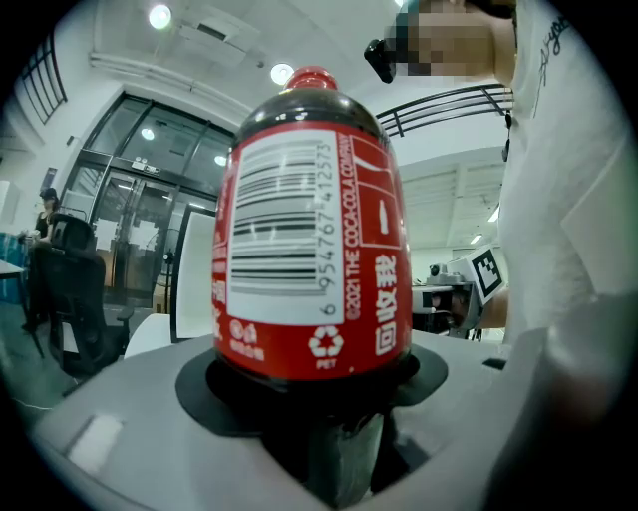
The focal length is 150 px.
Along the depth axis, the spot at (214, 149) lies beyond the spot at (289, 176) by two hundred fifty-four centimetres.
